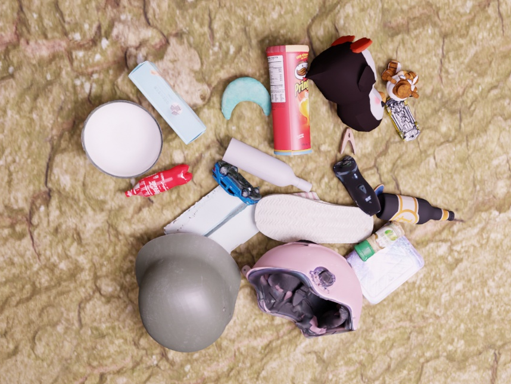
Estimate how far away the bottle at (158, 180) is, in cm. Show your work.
Edge pixels: (125, 195), (188, 172)
Actual span: about 14.2 cm
Span in pixels = sqrt((188 - 125)^2 + (195 - 172)^2) = 67 px
Focal length: about 550 px
Depth = focal length * actual span / span in pixels = 550 * 14.2 / 67 = 116.6 cm
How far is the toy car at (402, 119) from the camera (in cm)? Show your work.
Edge pixels: (392, 98), (413, 140)
Actual span: about 10.1 cm
Span in pixels = sqrt((413 - 392)^2 + (140 - 98)^2) = 47 px
Depth = focal length * actual span / span in pixels = 550 * 10.1 / 47 = 118.2 cm
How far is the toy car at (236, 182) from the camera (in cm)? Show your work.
Edge pixels: (215, 163), (256, 203)
Actual span: about 11.9 cm
Span in pixels = sqrt((256 - 215)^2 + (203 - 163)^2) = 57 px
Depth = focal length * actual span / span in pixels = 550 * 11.9 / 57 = 114.8 cm
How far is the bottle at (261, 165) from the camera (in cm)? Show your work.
Edge pixels: (226, 149), (311, 189)
Actual span: about 20.0 cm
Span in pixels = sqrt((311 - 226)^2 + (189 - 149)^2) = 94 px
Depth = focal length * actual span / span in pixels = 550 * 20.0 / 94 = 117.0 cm
